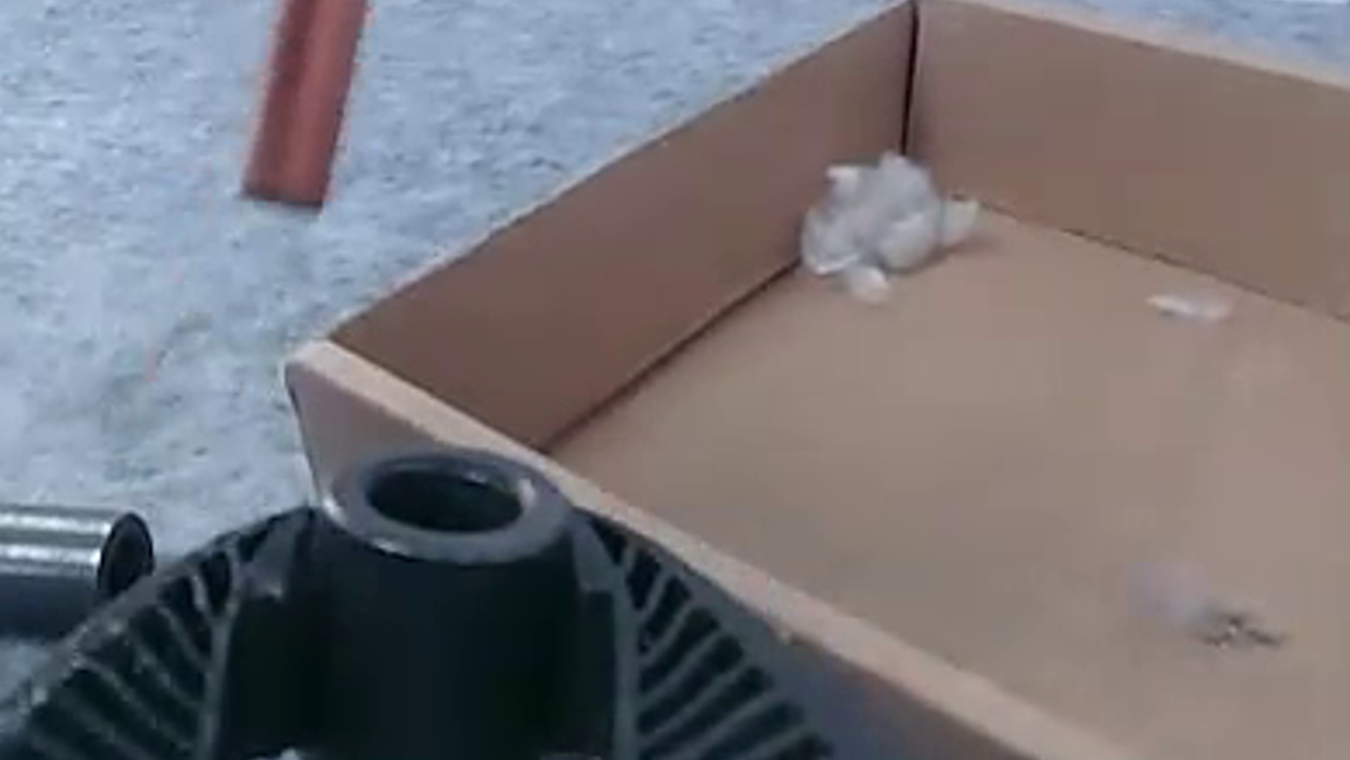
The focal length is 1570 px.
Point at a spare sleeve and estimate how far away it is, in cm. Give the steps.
Position in the image: (8, 567)
Edges: (8, 635), (15, 504)
Apparent span = √((15 − 8)² + (635 − 504)²) = 131 px
True span ≈ 1.7 cm
Distance = focal length × true span / apparent span = 1570 × 1.7 / 131 = 20.4 cm
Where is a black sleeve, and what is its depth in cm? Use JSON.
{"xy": [428, 754], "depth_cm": 11.3}
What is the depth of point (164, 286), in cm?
28.7
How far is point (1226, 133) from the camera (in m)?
0.25
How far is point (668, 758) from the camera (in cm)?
9.4
